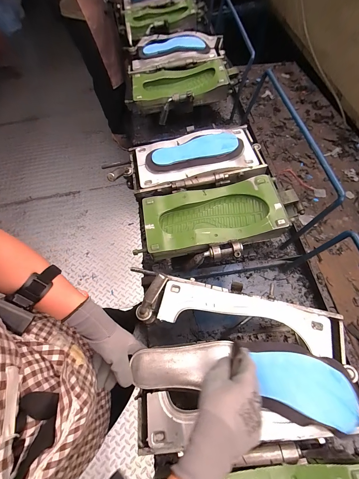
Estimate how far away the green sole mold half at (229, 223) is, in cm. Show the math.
Opposite edges: (145, 231), (298, 200)
Real size: about 41.7 cm
Apparent size = sqrt((298 - 145)^2 + (231 - 200)^2) = 156 px
Focal length: about 220 px
Distance = focal length * real size / apparent size = 220 * 41.7 / 156 = 58.8 cm
